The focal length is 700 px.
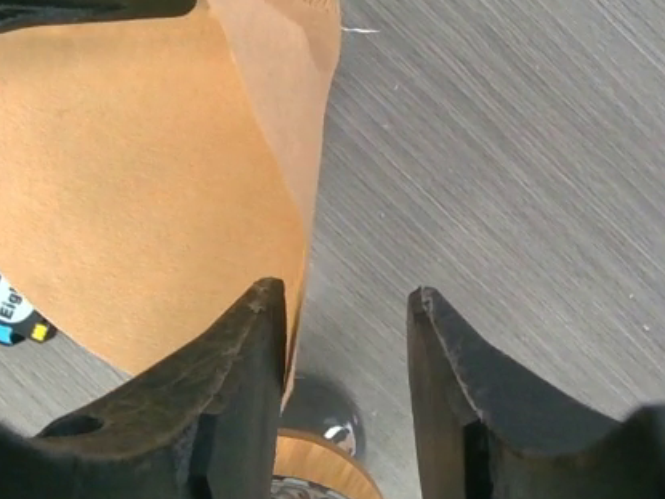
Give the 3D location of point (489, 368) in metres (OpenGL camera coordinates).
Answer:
(0.022, -0.016, -0.095)

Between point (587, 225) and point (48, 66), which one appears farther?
point (587, 225)

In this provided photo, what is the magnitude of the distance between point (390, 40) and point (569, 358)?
226 millimetres

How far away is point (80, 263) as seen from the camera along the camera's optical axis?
0.528 feet

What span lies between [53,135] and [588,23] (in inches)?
14.40

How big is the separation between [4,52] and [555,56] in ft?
1.163

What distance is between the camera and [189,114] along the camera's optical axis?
14.4 centimetres

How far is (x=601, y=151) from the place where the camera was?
1.389 ft

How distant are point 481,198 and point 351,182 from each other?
0.081 metres

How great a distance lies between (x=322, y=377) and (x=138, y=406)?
0.354 meters

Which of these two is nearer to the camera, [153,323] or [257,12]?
[257,12]

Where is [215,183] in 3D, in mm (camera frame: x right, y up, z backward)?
(-25, 14, -149)

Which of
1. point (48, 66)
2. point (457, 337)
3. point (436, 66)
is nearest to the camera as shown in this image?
point (457, 337)

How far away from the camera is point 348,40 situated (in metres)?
0.421

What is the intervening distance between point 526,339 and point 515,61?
172 millimetres

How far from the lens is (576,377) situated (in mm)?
431

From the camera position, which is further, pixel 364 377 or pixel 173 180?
pixel 364 377

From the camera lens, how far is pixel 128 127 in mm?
148

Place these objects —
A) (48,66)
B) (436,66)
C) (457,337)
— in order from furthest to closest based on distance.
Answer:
1. (436,66)
2. (48,66)
3. (457,337)

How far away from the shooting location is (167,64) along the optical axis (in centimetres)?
14.0

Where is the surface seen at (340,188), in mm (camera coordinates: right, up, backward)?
(5, 38, -426)

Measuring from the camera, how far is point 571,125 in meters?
0.423

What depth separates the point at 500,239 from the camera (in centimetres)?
42.7
